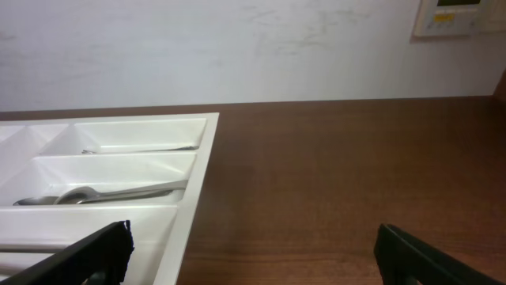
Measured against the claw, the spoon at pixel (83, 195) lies left.
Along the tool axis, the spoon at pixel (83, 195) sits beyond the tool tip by 23 centimetres.
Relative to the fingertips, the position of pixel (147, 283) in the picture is lower.
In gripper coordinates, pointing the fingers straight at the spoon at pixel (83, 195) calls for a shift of 24 centimetres to the left and 15 centimetres down.
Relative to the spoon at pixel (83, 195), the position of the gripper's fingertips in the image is lower.
